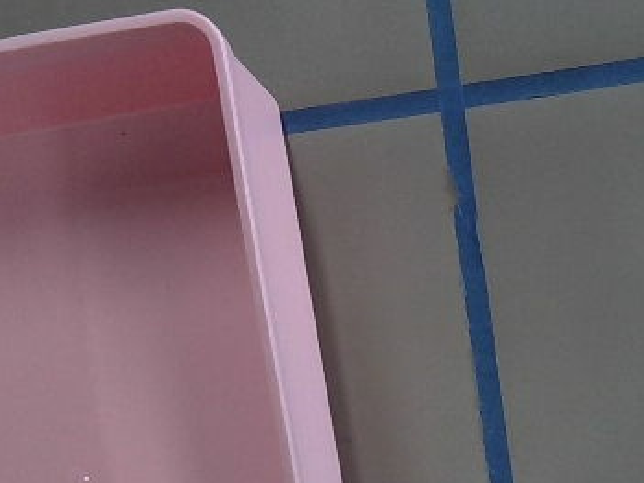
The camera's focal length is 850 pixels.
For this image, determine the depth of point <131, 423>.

I'd say 38.6 cm.

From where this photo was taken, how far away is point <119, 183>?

It's 38.3 cm away.

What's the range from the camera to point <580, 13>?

Roughly 34.6 cm.

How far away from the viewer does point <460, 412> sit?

It's about 36.2 cm away.

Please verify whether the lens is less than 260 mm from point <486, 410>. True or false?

false

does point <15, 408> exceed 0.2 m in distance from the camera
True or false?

true

